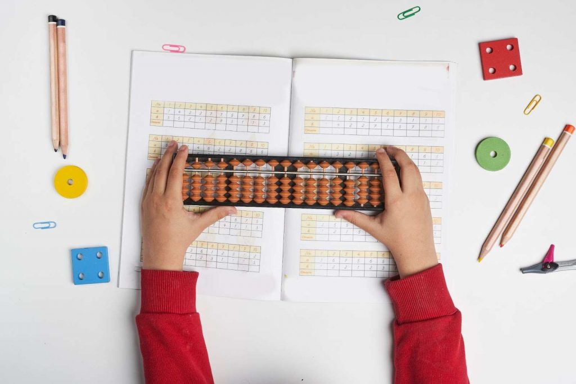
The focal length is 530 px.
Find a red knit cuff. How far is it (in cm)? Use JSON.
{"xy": [421, 296], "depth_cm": 64.5}
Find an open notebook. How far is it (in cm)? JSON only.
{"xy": [287, 129], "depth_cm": 67.6}
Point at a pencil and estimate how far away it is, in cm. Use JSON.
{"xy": [63, 86], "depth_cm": 67.6}
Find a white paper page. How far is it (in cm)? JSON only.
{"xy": [211, 127], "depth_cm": 67.8}
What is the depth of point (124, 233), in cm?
68.3
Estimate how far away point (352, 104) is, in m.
0.68
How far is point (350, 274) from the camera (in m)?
0.68
